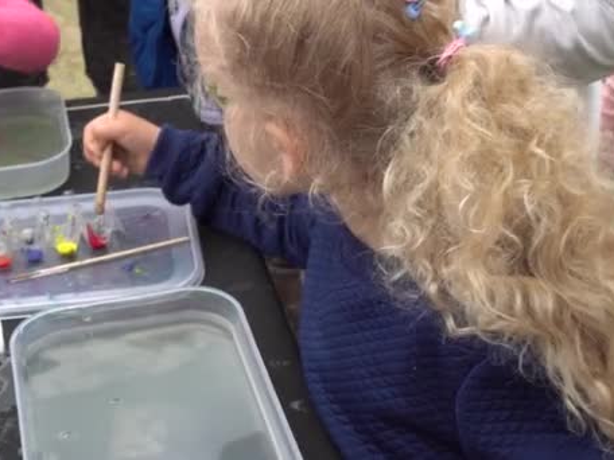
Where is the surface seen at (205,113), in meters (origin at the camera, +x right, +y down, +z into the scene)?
(-0.12, -0.14, 1.09)

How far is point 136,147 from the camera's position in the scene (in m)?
0.99

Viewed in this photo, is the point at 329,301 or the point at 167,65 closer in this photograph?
the point at 329,301

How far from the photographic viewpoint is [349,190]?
2.48 feet

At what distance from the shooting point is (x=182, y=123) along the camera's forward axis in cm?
113

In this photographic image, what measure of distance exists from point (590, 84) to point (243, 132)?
50 centimetres

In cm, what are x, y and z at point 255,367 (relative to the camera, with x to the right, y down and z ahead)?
(-5, 12, 81)

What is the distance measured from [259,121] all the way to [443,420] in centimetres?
28

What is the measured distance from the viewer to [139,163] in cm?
100

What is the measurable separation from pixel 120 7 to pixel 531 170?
3.68ft

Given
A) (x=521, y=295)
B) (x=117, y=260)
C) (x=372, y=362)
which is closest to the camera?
(x=521, y=295)

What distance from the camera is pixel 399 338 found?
737 mm

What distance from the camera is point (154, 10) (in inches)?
54.6

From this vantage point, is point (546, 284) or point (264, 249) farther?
point (264, 249)

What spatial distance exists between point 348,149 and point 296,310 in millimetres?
545

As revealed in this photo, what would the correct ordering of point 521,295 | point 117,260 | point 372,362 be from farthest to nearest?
point 117,260
point 372,362
point 521,295

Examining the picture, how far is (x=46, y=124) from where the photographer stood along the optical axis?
1097 millimetres

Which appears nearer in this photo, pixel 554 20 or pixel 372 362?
pixel 372 362

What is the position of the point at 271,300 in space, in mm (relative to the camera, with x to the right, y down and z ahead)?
(-34, 67, 879)

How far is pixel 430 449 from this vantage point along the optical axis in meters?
0.74

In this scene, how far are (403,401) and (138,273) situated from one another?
31 cm

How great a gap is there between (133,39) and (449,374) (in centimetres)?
93

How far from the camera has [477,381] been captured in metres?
0.67
